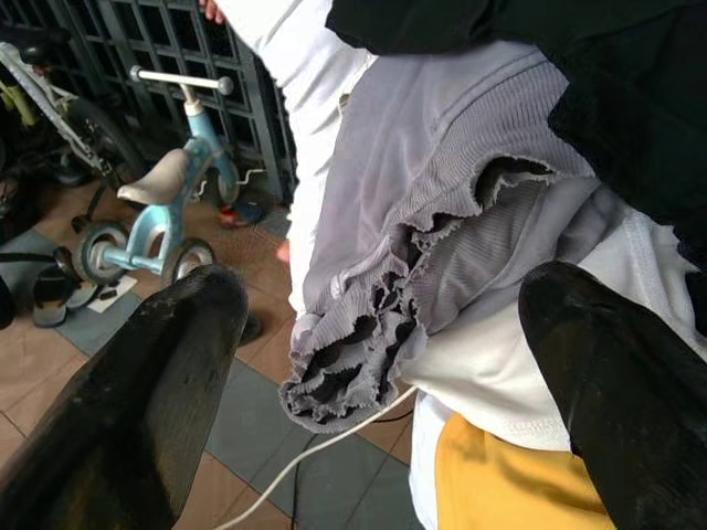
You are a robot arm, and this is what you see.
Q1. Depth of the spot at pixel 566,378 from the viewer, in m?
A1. The depth is 0.085 metres.

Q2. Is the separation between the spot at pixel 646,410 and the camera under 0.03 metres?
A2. No

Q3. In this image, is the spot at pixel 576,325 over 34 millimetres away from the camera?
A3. Yes

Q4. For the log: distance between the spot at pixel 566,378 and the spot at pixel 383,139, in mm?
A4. About 175 millimetres apart.

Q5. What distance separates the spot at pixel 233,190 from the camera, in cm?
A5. Around 121.0 centimetres.

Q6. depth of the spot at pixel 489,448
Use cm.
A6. The camera is 22.0 centimetres from the spot at pixel 489,448.

